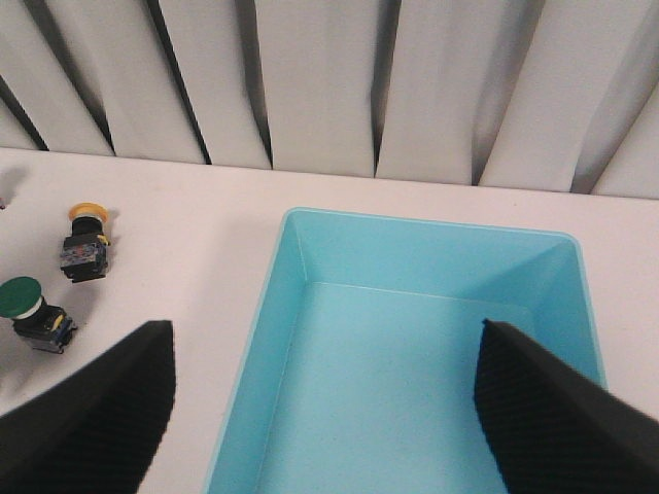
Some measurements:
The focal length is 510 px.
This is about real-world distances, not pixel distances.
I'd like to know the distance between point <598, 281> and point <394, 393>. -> 237mm
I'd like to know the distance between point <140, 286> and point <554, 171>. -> 455mm
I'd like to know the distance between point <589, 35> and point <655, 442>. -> 424mm
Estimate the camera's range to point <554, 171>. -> 554mm
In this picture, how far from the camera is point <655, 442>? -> 69mm
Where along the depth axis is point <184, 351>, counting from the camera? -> 472mm
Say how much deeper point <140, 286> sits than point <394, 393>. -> 83mm
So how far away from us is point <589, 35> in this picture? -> 411mm
